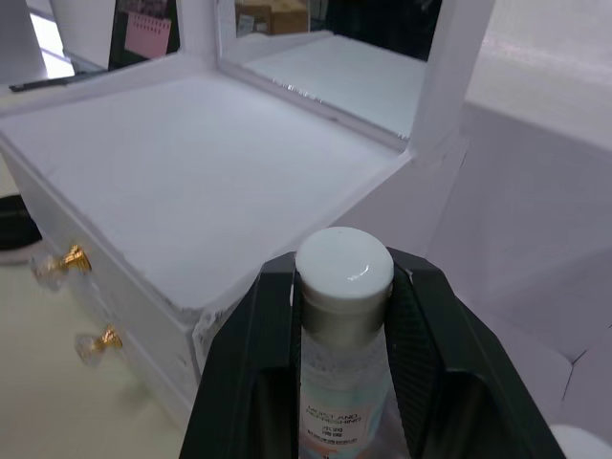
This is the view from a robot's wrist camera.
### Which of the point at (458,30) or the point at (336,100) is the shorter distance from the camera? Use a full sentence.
From the camera's viewpoint, the closer of the point at (458,30) and the point at (336,100) is the point at (458,30).

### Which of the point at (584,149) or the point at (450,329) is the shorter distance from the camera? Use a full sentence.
From the camera's viewpoint, the closer of the point at (584,149) and the point at (450,329) is the point at (450,329).

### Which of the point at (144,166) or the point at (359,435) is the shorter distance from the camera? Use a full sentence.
From the camera's viewpoint, the closer of the point at (144,166) and the point at (359,435) is the point at (359,435).

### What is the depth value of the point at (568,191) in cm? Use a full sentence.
Measured from the camera, the point at (568,191) is 17.4 cm away.

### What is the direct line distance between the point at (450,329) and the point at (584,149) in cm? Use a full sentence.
The point at (450,329) and the point at (584,149) are 15.1 cm apart.

